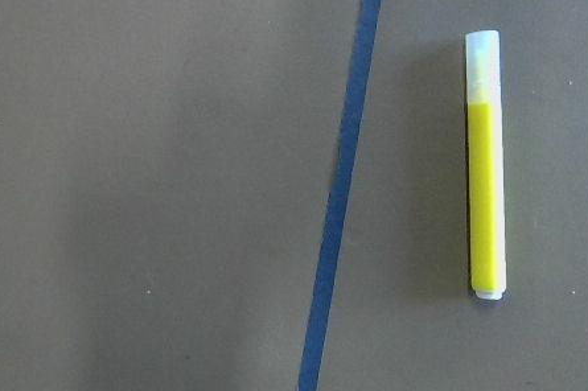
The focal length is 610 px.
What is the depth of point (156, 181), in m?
0.337
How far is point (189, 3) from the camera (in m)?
0.334
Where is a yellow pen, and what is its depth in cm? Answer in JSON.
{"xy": [485, 167], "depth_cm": 30.3}
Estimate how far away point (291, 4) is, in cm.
32.6
